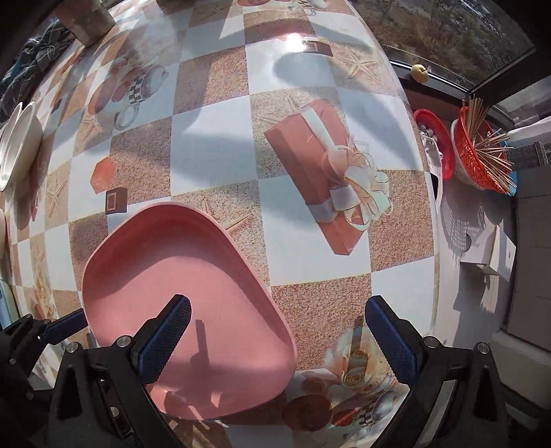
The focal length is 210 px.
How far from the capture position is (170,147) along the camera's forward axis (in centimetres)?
13.4

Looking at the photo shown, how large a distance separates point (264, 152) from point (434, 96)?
0.92m

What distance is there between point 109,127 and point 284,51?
0.567 feet

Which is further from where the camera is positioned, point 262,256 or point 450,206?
point 450,206

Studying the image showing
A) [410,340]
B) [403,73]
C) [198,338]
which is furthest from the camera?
[403,73]

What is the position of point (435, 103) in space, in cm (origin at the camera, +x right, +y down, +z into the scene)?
(67.1, -55.4, 57.7)

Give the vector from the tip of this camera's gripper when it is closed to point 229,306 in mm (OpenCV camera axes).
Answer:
(-32, 11, 2)

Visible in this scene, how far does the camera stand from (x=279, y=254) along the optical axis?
133 millimetres

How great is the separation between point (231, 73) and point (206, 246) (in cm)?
13.7

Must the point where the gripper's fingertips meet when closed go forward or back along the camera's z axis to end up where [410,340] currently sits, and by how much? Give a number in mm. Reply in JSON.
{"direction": "back", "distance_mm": 67}

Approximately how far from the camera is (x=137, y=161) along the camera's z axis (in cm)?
13.5

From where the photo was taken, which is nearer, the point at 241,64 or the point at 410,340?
the point at 410,340

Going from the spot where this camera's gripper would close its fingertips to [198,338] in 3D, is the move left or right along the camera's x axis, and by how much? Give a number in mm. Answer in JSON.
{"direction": "left", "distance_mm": 56}

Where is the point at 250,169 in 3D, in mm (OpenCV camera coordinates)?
(-17, -43, 133)

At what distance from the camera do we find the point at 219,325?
0.430 feet

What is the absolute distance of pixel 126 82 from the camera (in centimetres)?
13.2

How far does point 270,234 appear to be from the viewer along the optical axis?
0.13 metres

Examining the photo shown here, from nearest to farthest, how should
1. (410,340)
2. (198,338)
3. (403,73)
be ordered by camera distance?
(410,340) → (198,338) → (403,73)

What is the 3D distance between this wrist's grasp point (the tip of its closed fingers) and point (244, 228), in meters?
0.04

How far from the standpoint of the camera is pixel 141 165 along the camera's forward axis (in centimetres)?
13.5

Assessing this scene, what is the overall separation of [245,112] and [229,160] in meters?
0.04

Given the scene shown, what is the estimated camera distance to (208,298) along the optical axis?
131 mm

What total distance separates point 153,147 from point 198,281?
10.8cm

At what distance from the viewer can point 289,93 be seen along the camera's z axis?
0.13m

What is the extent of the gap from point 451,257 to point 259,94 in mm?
899

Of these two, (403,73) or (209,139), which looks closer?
(209,139)

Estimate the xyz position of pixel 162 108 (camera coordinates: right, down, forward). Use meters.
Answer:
(-0.095, -0.104, 0.134)
